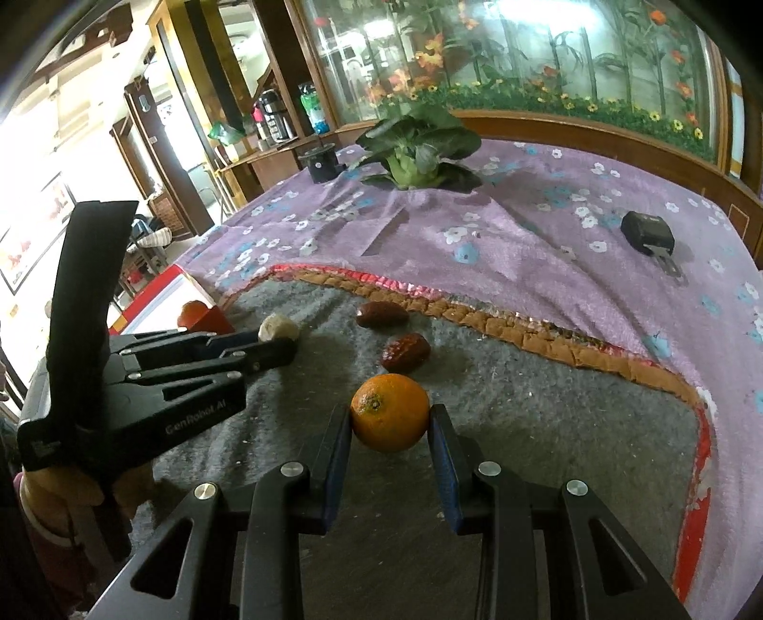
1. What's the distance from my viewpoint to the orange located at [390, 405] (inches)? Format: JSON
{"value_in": 4.3}
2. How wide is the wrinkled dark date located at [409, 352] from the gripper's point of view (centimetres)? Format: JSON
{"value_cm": 1.9}
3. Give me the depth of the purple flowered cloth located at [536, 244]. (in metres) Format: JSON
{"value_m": 0.196}
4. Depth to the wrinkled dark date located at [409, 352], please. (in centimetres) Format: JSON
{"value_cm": 16.1}
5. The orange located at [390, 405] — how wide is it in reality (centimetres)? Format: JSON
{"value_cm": 3.0}
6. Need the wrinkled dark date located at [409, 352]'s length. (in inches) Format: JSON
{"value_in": 1.1}
